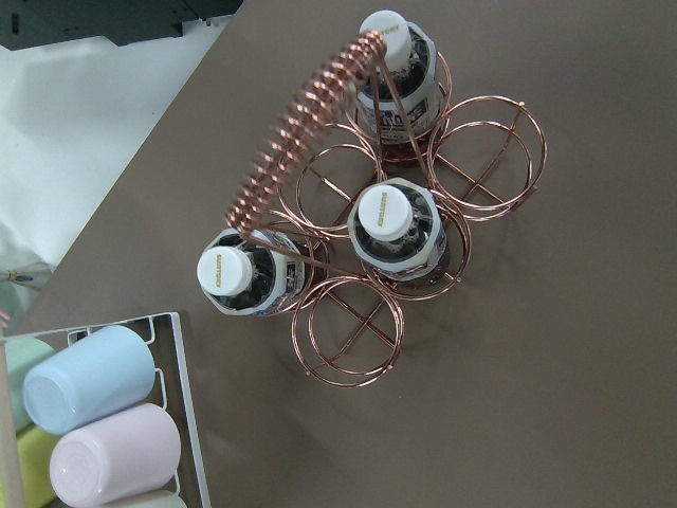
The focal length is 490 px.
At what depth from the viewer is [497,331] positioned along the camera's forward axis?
47.0 centimetres

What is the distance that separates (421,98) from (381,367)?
26.5cm

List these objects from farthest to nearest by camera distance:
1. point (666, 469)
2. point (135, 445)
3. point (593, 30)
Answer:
point (593, 30) > point (666, 469) > point (135, 445)

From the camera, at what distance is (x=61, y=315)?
563mm

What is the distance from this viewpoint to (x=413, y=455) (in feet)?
1.571

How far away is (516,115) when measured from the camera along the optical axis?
1.535 ft

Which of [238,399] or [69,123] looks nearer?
[238,399]

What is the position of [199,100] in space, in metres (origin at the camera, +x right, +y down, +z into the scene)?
(-0.155, -0.175, 0.547)

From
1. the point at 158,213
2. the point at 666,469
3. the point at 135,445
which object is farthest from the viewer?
the point at 158,213

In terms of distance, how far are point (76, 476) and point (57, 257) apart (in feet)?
1.322

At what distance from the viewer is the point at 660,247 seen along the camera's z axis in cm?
44.7

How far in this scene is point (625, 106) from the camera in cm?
46.1

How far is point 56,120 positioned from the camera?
27.54 inches

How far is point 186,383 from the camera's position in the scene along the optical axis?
1.722ft

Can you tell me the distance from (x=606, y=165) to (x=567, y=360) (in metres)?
0.186

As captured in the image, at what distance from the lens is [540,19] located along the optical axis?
1.579 ft

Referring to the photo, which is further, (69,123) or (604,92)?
(69,123)

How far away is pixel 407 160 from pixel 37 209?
0.537 meters

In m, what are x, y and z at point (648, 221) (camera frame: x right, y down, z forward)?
(0.284, -0.032, 0.450)

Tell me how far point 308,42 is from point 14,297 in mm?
500

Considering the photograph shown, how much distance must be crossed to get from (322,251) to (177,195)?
17.8 centimetres

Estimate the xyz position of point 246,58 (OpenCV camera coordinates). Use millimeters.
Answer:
(-101, -217, 539)
